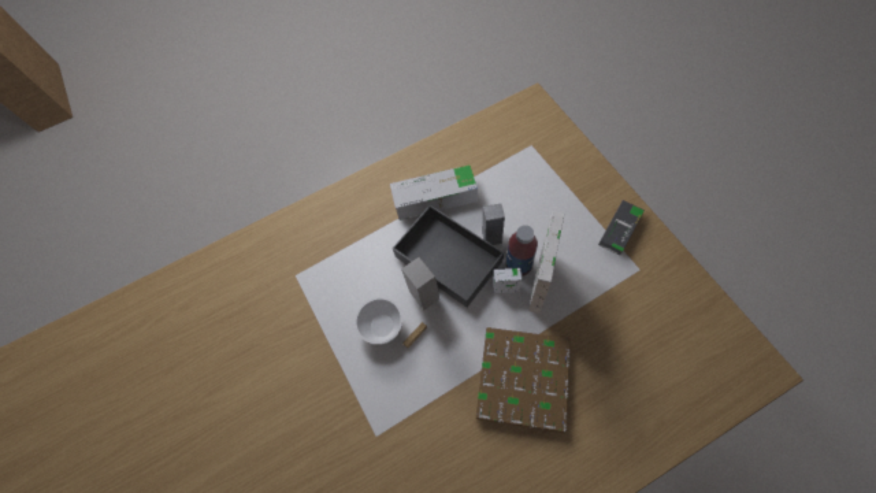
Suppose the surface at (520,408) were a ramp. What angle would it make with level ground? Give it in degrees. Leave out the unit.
0
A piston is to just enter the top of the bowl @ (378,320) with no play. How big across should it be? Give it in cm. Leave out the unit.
8.1
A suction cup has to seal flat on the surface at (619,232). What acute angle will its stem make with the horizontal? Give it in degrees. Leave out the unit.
90
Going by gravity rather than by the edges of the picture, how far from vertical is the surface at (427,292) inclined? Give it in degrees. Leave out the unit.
0
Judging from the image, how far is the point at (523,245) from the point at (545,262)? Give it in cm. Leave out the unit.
7.7
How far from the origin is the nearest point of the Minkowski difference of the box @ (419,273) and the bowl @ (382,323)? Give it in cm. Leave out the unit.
3.7
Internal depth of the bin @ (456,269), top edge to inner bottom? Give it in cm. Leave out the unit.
4.0
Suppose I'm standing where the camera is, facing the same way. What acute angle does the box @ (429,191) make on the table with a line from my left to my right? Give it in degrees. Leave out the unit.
13
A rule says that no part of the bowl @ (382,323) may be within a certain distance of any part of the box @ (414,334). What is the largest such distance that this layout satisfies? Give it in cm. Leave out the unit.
1.8
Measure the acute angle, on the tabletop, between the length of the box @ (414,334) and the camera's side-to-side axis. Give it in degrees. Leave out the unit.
48
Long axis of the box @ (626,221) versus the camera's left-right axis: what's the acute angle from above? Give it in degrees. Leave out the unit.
57
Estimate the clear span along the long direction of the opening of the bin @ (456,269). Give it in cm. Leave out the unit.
17.7
